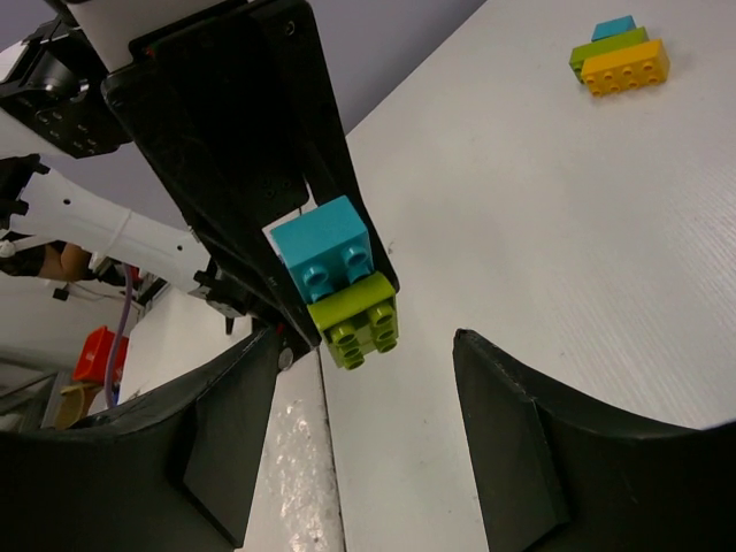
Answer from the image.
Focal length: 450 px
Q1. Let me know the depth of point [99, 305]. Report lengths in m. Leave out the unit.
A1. 3.10

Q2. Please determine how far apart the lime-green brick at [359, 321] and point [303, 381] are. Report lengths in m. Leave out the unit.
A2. 0.41

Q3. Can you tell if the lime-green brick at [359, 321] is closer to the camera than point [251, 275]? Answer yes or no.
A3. Yes.

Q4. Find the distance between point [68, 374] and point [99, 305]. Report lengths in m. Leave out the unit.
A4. 0.61

